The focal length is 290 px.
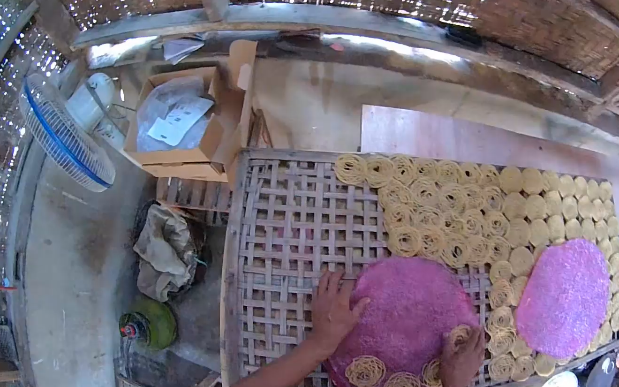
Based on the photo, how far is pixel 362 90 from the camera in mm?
797

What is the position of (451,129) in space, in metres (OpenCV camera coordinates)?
(0.385, -0.177, 0.709)

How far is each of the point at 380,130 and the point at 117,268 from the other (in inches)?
50.04

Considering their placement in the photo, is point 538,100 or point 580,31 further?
point 538,100

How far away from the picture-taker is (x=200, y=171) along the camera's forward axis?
2.619 ft

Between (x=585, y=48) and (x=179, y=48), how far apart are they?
48.96 inches

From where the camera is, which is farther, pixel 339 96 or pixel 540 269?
pixel 339 96

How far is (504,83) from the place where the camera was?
0.69 m

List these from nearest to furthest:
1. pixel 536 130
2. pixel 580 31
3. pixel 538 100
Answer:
pixel 580 31 → pixel 538 100 → pixel 536 130

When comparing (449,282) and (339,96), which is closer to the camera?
(449,282)

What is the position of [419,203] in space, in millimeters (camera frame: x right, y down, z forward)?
(249, 23, 621)

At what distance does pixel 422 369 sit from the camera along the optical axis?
48.3 centimetres

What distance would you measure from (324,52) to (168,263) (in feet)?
3.42

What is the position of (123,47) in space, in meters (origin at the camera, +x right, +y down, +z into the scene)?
(-0.668, -0.472, 0.741)

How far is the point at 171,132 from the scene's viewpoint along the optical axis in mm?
739

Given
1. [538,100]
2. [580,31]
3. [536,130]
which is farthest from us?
[536,130]

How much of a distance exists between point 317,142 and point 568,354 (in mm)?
1146

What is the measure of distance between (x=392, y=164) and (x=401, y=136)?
113 mm

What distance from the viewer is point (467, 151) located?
68.5cm

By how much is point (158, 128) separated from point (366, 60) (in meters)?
0.61

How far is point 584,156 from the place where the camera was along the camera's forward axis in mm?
649

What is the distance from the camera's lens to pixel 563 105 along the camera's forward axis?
0.66 m

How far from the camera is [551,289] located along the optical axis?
0.51 metres
